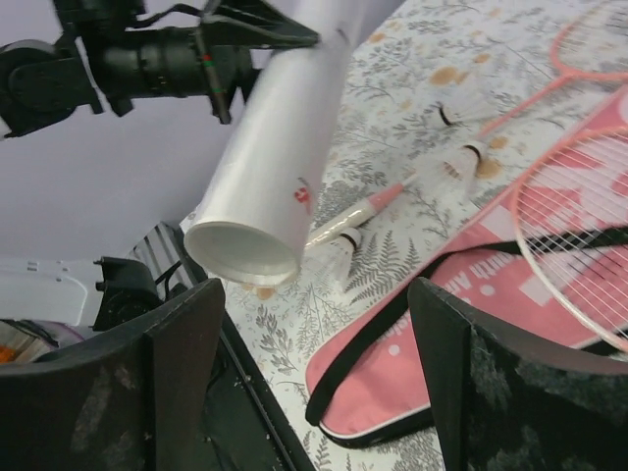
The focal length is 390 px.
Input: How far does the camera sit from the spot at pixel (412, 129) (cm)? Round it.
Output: 53 cm
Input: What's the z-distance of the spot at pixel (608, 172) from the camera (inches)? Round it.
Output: 14 in
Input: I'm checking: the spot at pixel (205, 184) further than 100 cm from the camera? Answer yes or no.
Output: No
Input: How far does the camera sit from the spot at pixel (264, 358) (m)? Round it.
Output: 0.45 m
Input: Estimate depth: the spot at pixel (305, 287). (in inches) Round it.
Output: 19 in
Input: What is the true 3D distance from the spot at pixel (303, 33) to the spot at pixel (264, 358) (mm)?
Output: 341 mm
